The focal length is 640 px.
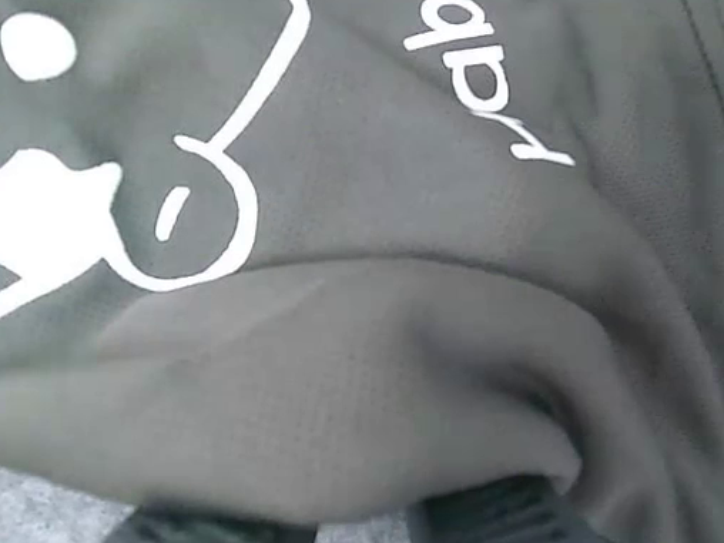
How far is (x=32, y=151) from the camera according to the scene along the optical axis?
0.455 ft

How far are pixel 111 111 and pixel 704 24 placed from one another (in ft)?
0.424

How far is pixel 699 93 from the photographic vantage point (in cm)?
13.6

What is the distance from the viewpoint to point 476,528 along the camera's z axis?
0.293 ft

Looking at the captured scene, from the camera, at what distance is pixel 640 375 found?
4.89 inches

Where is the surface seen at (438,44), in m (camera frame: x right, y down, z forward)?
(0.017, -0.049, 0.140)

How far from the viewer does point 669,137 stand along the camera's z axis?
5.28 inches

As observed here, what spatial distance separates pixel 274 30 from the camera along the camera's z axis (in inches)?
5.55

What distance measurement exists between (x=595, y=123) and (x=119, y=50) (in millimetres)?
102

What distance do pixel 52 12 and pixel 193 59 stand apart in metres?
0.033

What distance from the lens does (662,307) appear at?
0.404 feet

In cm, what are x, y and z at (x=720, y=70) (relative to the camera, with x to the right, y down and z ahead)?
(7.8, -4.4, 13.6)

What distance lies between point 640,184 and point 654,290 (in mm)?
24

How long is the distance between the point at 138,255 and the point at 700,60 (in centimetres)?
12.7

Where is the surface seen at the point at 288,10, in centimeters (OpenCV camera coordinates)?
(-1.6, -5.7, 14.2)

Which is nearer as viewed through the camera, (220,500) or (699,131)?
(220,500)

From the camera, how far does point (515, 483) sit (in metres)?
0.096

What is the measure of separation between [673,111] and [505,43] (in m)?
0.039

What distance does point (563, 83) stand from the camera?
0.448 feet

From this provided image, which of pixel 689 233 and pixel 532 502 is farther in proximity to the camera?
pixel 689 233

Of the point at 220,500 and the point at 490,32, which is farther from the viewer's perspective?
the point at 490,32
